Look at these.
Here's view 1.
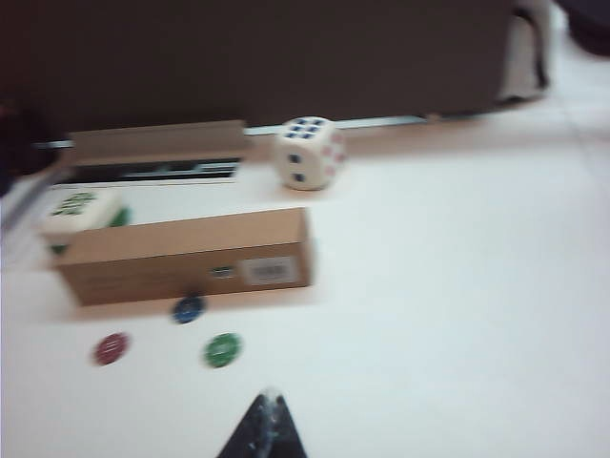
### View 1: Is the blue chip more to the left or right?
left

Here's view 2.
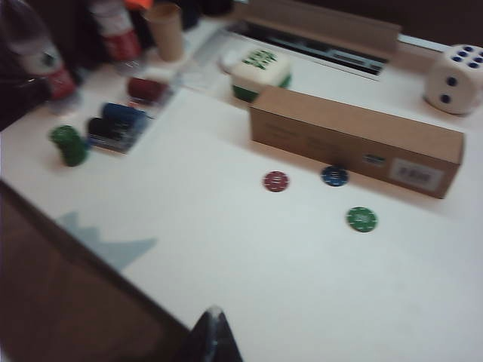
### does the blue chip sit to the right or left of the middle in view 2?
right

